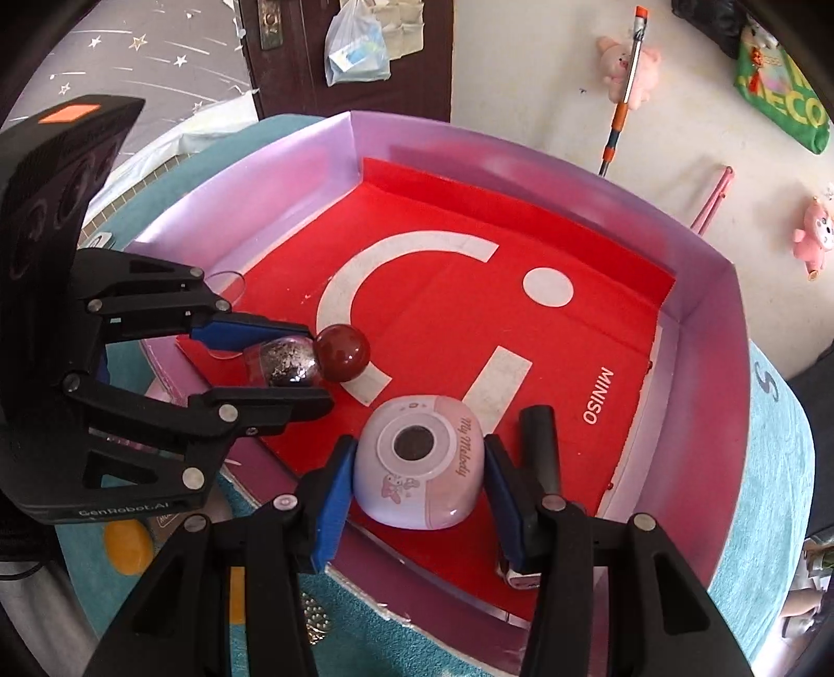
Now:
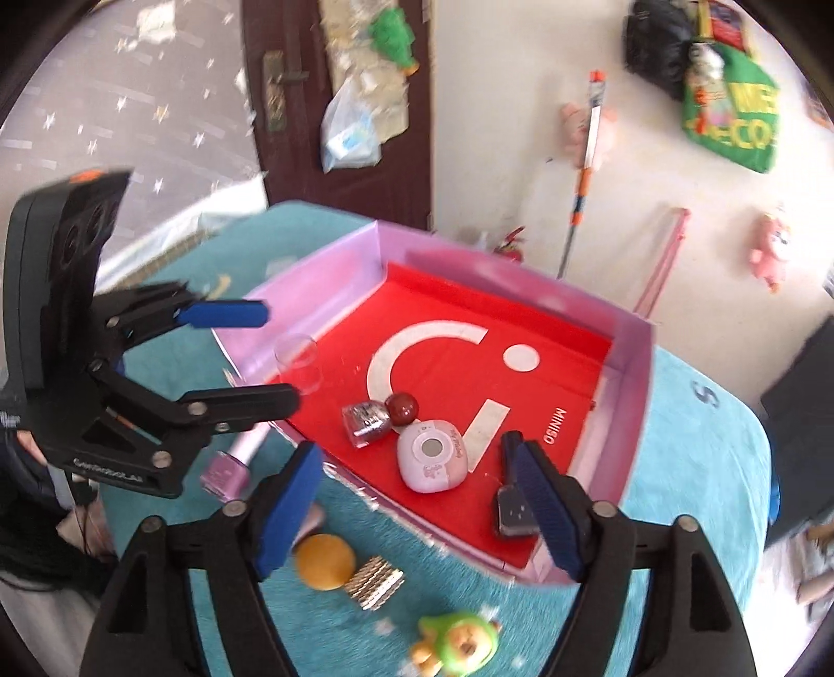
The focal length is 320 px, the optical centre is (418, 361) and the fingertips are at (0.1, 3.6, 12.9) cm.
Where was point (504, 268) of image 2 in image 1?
[524, 165]
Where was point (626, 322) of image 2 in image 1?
[694, 252]
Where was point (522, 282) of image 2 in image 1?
[549, 184]
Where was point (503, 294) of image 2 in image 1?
[522, 196]
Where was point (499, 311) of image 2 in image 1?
[516, 221]
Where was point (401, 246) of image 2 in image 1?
[384, 140]
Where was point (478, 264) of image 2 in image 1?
[488, 159]
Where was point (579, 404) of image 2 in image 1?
[632, 363]
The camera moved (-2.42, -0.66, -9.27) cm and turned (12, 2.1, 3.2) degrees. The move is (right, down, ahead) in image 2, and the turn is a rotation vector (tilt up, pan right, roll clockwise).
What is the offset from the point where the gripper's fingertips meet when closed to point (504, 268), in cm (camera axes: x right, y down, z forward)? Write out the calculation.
Match in image 1: (524, 165)
Lens distortion: too large to triangulate
Depth by eye ≈ 28.1 cm
Right of the camera ≈ 8.0 cm
Down from the camera ≈ -8.6 cm
Offset = (right, down, depth) - fingertips = (8.0, -8.6, 28.1) - (0.1, 3.6, 12.9) = (7.9, -12.2, 15.2) cm
Would the fingertips close on that exact spot? no
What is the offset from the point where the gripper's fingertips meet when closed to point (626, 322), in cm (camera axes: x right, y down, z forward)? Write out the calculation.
Match in image 1: (694, 252)
Lens distortion: too large to triangulate
Depth by eye ≈ 23.4 cm
Right of the camera ≈ 18.1 cm
Down from the camera ≈ -3.4 cm
Offset = (right, down, depth) - fingertips = (18.1, -3.4, 23.4) - (0.1, 3.6, 12.9) = (18.0, -7.0, 10.5) cm
Would the fingertips close on that exact spot? no
